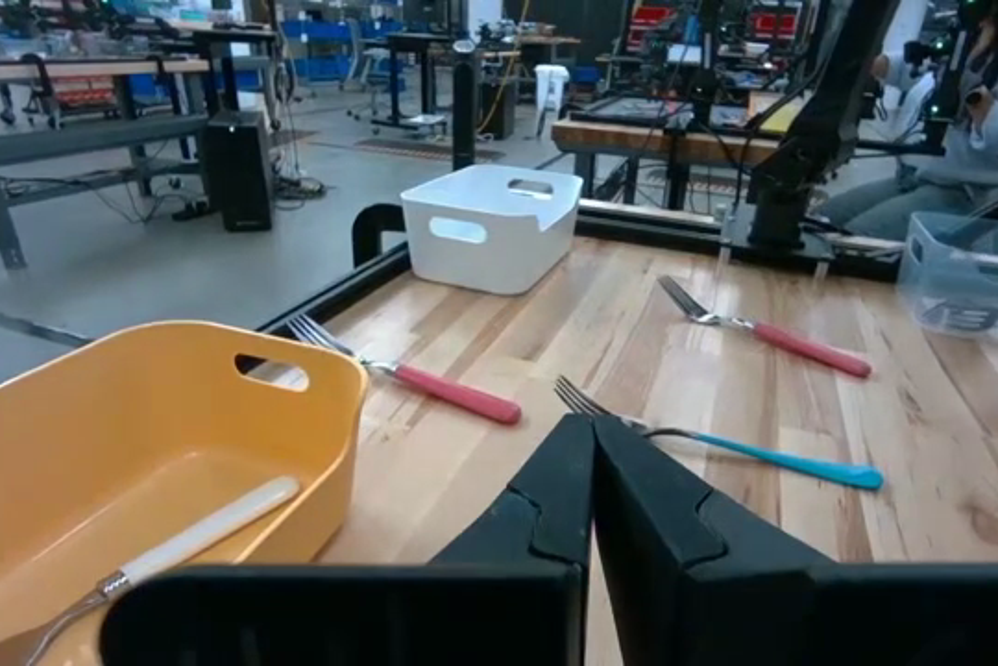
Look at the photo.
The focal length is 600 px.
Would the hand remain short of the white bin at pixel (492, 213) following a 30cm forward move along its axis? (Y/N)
Y
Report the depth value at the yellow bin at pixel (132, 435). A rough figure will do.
31cm
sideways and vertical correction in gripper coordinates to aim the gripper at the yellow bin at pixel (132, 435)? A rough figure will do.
22cm left; 10cm down
